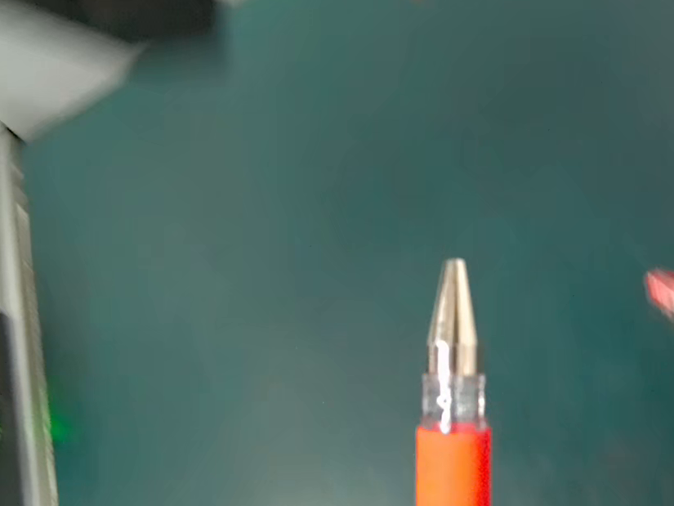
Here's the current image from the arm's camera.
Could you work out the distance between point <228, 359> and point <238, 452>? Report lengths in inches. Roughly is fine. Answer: roughly 2 in
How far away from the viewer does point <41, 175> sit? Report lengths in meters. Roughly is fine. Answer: roughly 0.53 m
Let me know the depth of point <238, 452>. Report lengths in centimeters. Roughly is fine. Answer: roughly 29 cm
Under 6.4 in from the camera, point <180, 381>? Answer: no
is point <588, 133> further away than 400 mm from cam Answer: no
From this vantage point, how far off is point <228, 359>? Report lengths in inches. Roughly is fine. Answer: roughly 13 in
